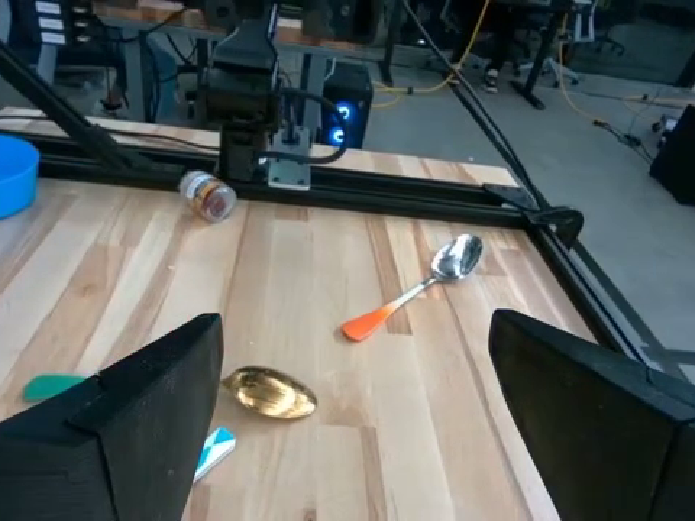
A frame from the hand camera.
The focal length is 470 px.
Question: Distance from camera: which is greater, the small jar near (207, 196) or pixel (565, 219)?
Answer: pixel (565, 219)

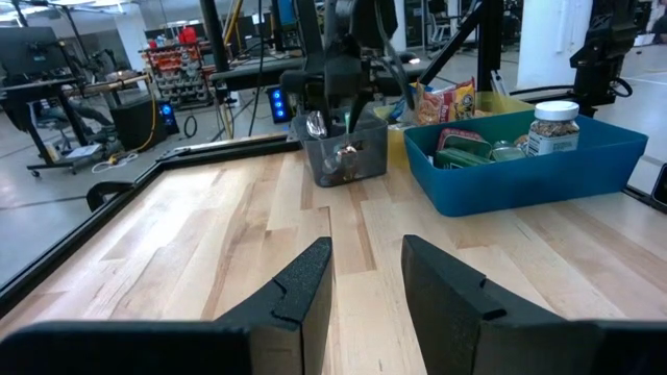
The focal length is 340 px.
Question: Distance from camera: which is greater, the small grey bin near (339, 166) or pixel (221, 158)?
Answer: pixel (221, 158)

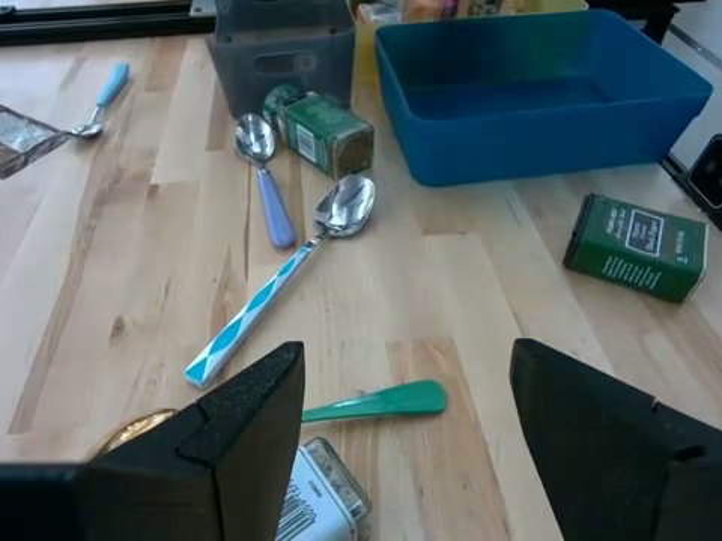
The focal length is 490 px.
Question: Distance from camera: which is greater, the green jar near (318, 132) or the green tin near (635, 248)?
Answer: the green jar

